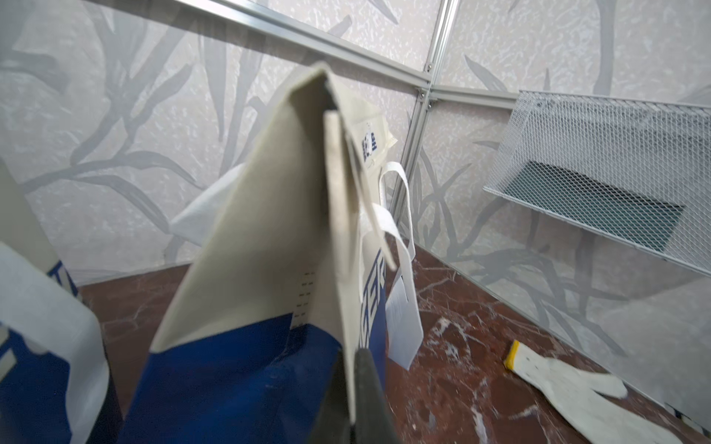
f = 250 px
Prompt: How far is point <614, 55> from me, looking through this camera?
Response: Roughly 0.438 metres from the viewpoint.

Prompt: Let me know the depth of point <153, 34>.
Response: Looks like 0.342 metres.

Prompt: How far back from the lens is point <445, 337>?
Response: I'd say 0.418 metres.

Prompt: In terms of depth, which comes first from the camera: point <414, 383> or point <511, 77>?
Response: Closer: point <414, 383>

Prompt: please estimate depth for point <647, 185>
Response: Estimated at 0.389 metres.

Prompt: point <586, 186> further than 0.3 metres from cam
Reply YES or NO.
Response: YES

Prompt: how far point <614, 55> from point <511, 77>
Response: My estimate is 0.163 metres.

